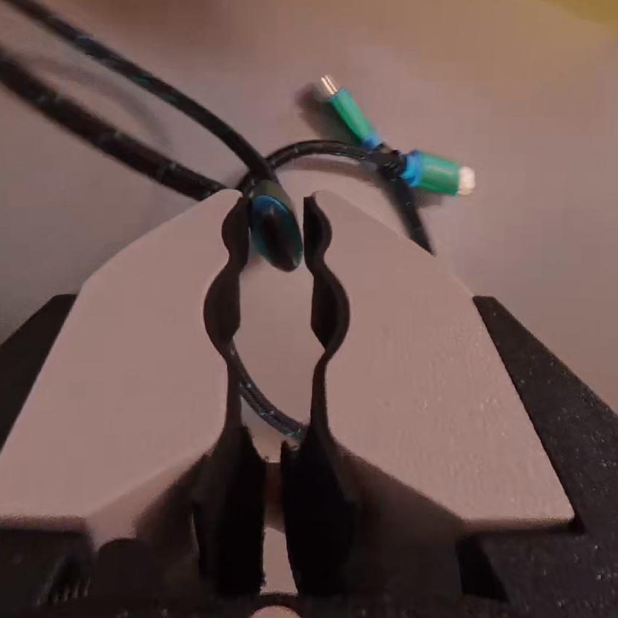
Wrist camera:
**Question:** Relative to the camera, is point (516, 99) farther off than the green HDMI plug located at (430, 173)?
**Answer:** Yep

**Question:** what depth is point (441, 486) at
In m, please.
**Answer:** Point (441, 486) is at a depth of 0.071m.

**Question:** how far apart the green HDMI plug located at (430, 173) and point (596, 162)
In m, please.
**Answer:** The distance of the green HDMI plug located at (430, 173) from point (596, 162) is about 0.161m.

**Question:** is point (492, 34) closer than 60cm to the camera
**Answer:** Yep

